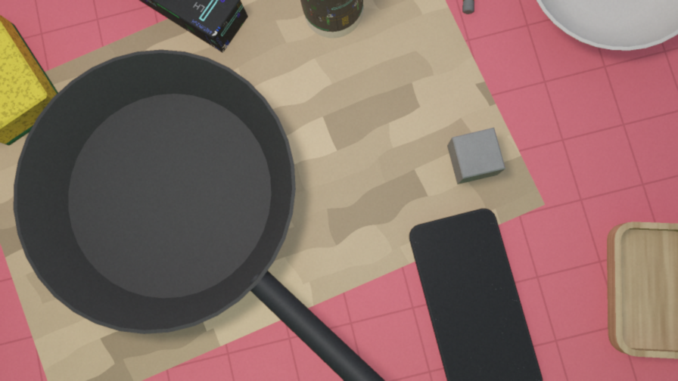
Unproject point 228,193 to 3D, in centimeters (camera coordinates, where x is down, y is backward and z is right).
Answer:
(0.3, -54.9, -9.9)

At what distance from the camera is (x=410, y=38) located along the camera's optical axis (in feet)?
1.851

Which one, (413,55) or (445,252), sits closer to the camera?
(445,252)

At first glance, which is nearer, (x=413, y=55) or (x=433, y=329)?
(x=433, y=329)

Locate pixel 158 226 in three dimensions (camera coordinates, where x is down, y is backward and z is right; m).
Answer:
(0.032, -0.549, -0.162)

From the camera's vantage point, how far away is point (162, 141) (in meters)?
0.559

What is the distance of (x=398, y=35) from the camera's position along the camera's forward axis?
56.5 centimetres

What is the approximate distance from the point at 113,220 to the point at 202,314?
0.128 meters

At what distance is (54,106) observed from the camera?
52.9cm

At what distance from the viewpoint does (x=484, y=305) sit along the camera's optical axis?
1.707 ft

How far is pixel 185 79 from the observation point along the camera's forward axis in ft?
1.802

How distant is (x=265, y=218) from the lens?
0.545m

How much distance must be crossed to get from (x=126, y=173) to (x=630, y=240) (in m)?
0.449

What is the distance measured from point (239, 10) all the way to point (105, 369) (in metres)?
0.340

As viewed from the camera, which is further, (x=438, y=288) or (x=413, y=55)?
(x=413, y=55)

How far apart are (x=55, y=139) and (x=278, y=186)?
0.664 feet

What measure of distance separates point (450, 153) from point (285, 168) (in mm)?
145

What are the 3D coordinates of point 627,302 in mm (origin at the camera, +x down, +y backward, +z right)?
(95, -520, 245)

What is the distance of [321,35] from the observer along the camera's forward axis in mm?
566

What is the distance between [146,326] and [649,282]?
0.424 m

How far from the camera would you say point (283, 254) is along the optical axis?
54.4 cm
